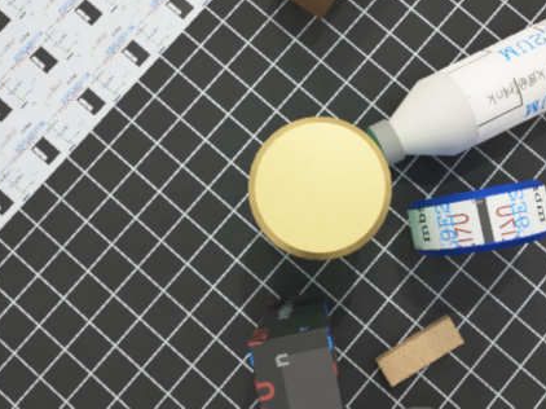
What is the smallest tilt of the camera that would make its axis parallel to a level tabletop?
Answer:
85°
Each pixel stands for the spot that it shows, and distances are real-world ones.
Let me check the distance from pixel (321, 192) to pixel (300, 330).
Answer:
68 mm
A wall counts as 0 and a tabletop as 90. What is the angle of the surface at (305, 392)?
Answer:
90°
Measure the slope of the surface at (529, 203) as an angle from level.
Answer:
26°
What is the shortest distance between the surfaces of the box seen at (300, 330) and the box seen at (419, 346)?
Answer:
27 mm
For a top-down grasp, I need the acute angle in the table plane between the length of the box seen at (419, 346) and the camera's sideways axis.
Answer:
30°
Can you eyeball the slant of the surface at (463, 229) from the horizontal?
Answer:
30°
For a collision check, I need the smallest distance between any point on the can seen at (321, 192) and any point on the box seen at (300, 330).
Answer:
30 mm
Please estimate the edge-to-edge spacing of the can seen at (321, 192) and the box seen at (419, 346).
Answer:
83 mm
